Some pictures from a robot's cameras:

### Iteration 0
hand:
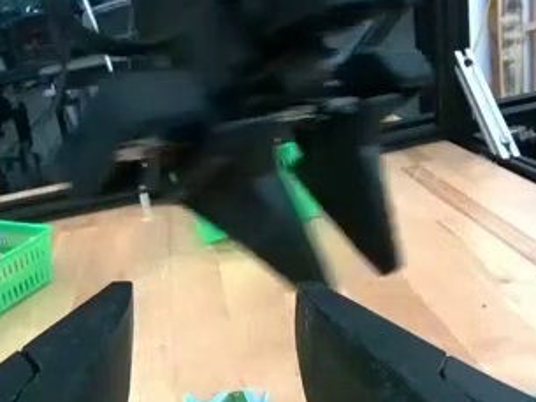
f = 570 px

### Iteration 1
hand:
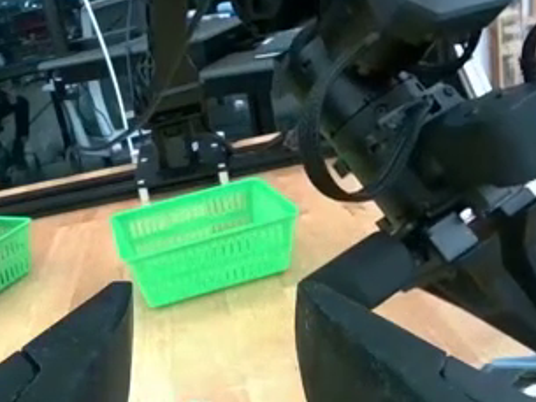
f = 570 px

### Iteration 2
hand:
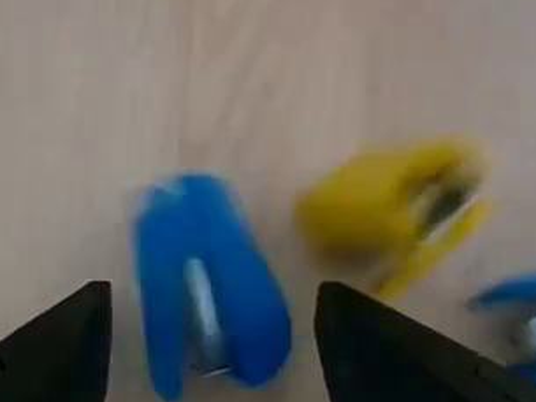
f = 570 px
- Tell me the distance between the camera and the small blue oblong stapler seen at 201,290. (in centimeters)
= 10.5
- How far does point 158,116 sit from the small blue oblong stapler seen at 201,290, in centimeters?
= 4.8
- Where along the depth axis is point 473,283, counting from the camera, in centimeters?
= 13.4
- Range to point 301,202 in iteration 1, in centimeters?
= 67.3
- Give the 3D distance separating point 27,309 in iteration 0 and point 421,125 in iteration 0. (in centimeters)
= 57.0
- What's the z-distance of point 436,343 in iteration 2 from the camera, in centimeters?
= 8.3
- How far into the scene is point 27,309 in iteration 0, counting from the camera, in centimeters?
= 51.9
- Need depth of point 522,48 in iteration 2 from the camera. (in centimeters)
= 15.6
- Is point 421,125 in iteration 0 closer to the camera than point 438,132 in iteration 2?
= no
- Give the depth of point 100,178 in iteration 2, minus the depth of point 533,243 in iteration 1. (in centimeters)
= -18.5
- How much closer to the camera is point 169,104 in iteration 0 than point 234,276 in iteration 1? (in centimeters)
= 30.2
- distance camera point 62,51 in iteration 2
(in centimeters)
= 13.4
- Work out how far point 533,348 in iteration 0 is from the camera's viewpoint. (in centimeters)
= 39.5
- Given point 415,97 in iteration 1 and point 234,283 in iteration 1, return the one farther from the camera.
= point 234,283 in iteration 1
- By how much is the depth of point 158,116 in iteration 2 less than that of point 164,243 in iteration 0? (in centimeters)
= 49.8
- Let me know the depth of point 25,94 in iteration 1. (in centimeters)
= 285.4
